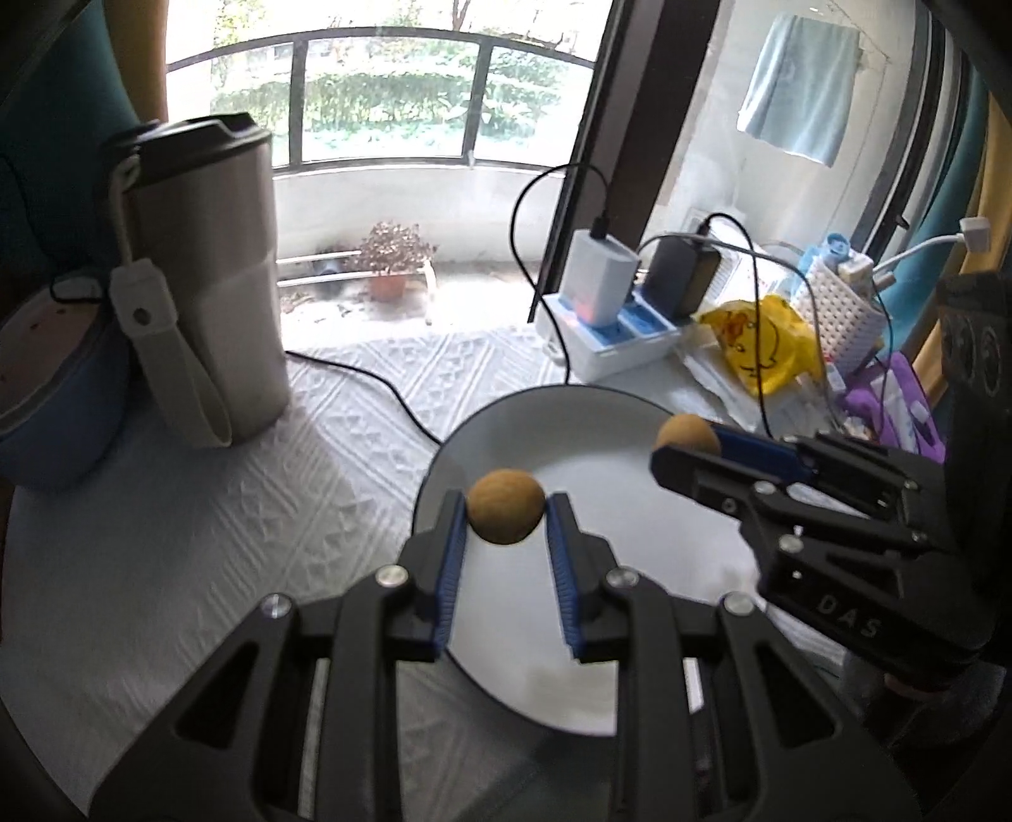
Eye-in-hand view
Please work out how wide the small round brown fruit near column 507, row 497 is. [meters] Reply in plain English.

0.023 meters wide.

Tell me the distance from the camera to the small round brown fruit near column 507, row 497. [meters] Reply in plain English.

0.110 meters from the camera.

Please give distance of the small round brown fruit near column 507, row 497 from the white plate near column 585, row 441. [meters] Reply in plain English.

roughly 0.112 meters

